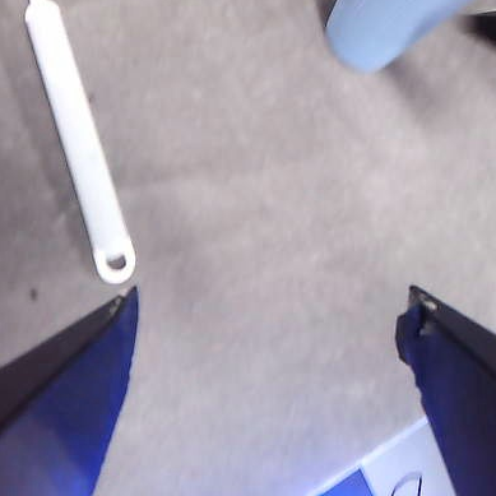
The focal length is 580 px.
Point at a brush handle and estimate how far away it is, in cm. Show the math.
Location: (114, 254)
Edge pixels: (62, 145), (98, 135)
Span in pixels = sqrt((98 - 62)^2 + (145 - 135)^2) = 37 px
True span: about 2.0 cm
Depth = focal length * true span / span in pixels = 580 * 2.0 / 37 = 31.4 cm
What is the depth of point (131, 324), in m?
0.128
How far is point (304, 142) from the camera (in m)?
0.382
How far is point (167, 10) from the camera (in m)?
0.384
